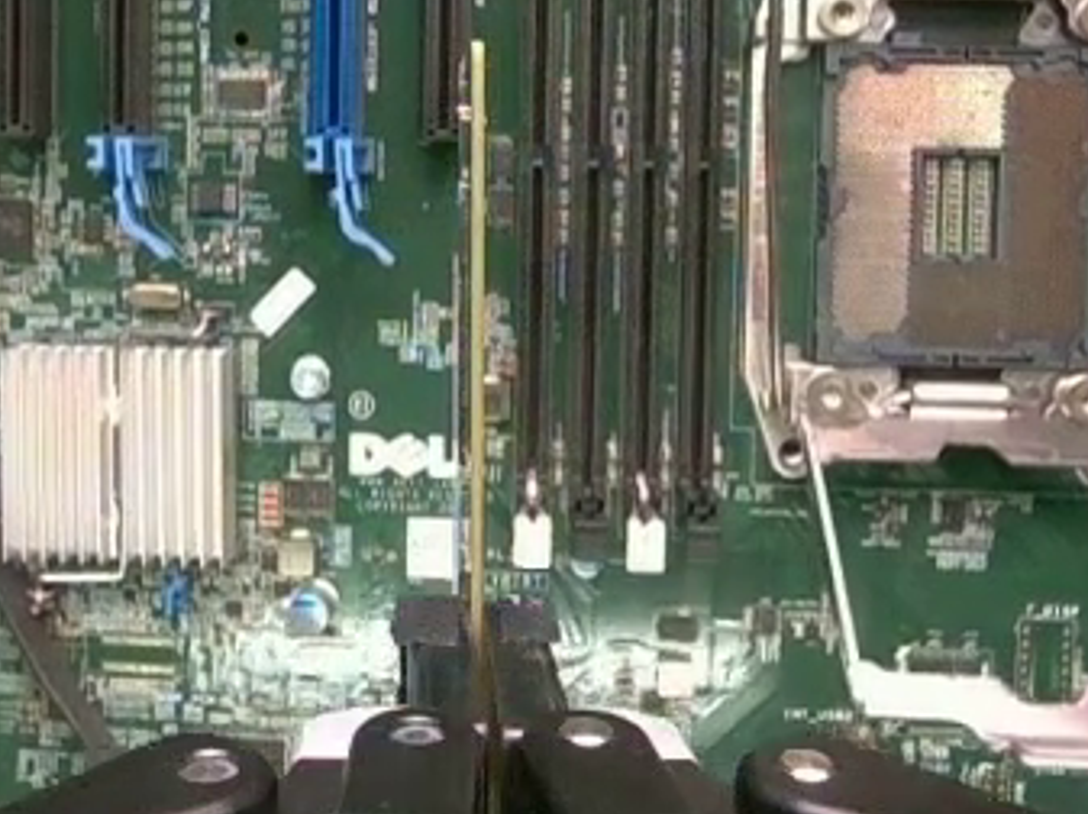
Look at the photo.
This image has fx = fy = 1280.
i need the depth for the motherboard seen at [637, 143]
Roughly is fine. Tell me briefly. Somewhere near 24 centimeters.
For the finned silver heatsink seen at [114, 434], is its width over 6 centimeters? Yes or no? no
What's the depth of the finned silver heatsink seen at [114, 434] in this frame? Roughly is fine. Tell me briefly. I'd say 24 centimeters.
